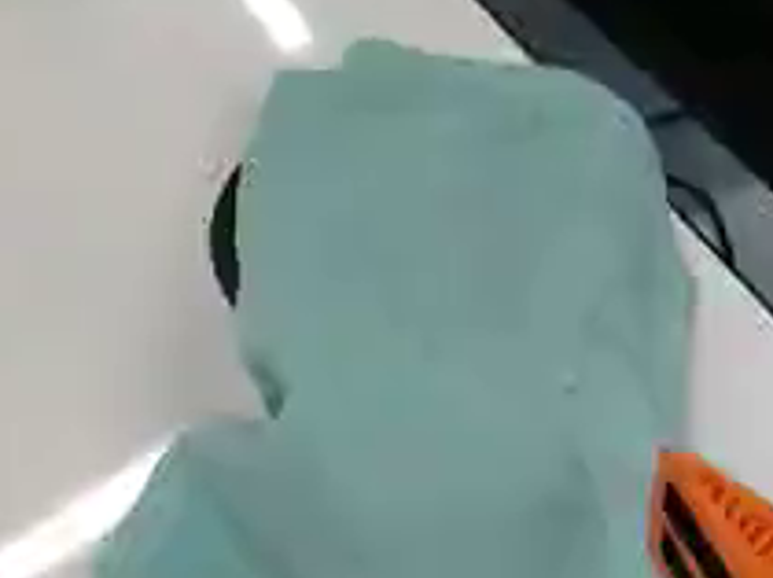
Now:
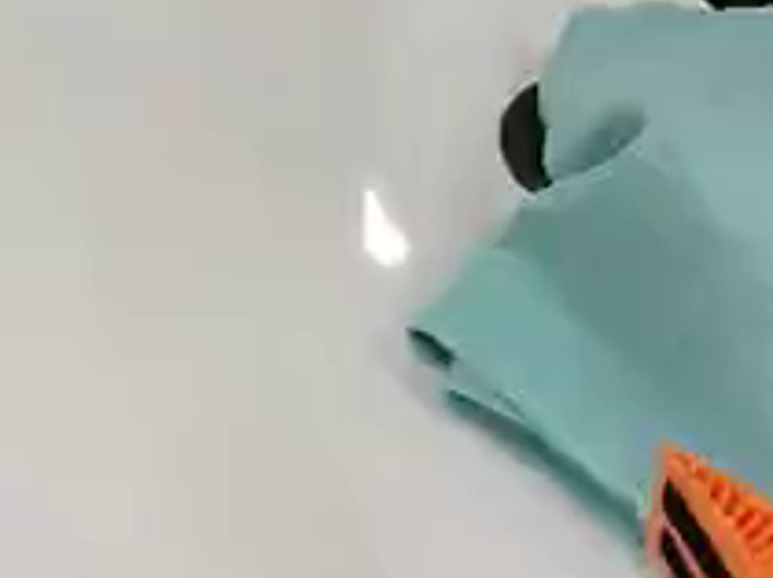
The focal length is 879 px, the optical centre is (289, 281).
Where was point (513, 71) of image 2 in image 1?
[224, 136]
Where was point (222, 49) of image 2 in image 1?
out of view
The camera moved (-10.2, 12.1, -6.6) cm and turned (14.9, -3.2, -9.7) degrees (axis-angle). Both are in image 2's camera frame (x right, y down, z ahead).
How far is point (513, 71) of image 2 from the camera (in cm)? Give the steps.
Same point in image 1: (224, 136)
Lens distortion: small
Corrected for the turn = (224, 136) rotated by (-14.9, 3.2, 9.7) degrees = (279, 361)
Shift in y = 361 - 71 = 290 px
Pixels from centre = 361 - 281 = 80 px
Depth = (focal length · move down - pixels from centre · move ahead) / shift = (879 · 12.1 - 80 · (-6.6)) / 290 = (10635.9 - (-528)) / 290 = 11163.9 / 290 = 38.5 cm
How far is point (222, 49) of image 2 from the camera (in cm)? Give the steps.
Same point in image 1: out of view, so can't triangulate
Estimated depth ≈ 39.6 cm
